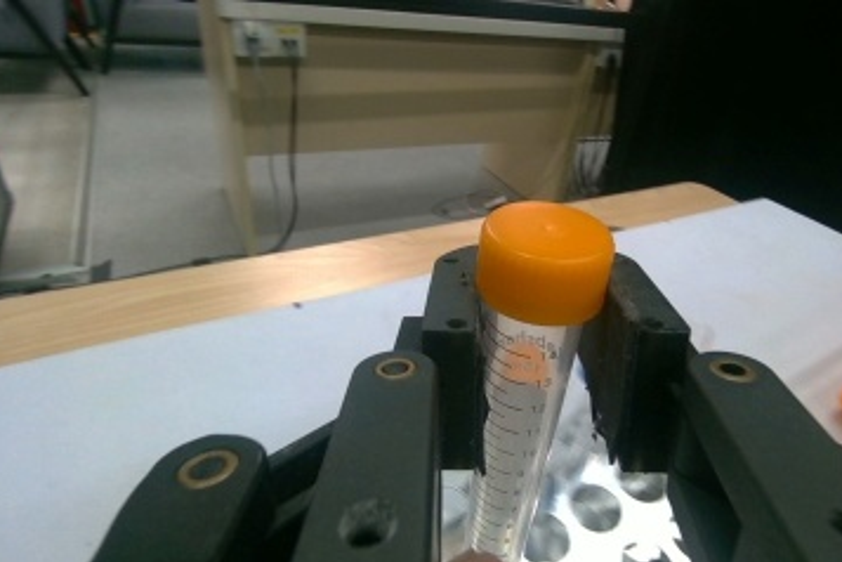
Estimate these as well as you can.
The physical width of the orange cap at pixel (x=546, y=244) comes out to 2.3 cm.
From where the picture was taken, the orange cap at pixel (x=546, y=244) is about 8.8 cm away.
